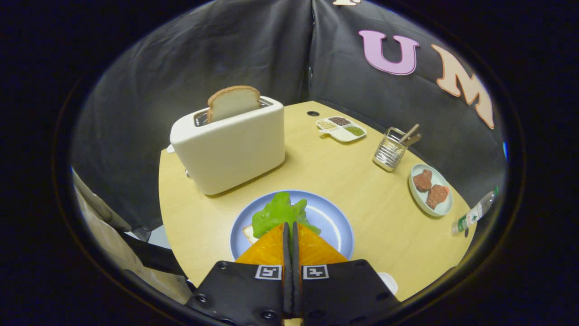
[INFO] range to the toaster at <228, 145> (cm): 22.3
[INFO] the bread at <249, 233> camera range (cm): 20.9
[INFO] depth at the tabletop at <371, 199> (cm): 30.0
[INFO] the point at <349, 149> rearward offset from the point at <271, 127> (cm): 16.9
[INFO] farthest of the point at <333, 180> and the blue plate at <332, 217>: point at <333, 180>
[INFO] distance camera to the point at <304, 136> (cm): 46.8
[INFO] the blue plate at <332, 217> / the toaster at <228, 145> distance (cm): 23.0
[INFO] distance from camera to the point at <303, 188> (cm): 32.2
